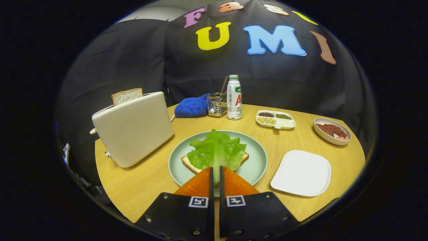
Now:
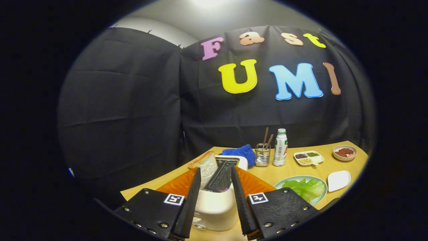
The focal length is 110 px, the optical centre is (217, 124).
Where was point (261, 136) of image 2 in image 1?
hidden
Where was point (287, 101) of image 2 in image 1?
[260, 56]
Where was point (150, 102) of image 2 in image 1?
[135, 67]
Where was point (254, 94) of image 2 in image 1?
[226, 50]
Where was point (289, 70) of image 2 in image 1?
[265, 29]
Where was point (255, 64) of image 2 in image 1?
[229, 25]
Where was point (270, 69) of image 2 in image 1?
[244, 28]
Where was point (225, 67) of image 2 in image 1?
[201, 30]
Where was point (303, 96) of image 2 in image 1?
[279, 52]
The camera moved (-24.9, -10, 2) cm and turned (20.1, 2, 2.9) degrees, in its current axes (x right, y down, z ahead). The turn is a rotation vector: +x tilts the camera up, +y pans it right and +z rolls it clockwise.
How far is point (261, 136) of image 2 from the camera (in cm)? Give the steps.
Same point in image 1: hidden, so can't triangulate
Depth by eye ≈ 71.4 cm
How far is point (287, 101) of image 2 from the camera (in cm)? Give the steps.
Same point in image 1: (260, 56)
Lens distortion: too large to triangulate
Depth by eye ≈ 59.8 cm
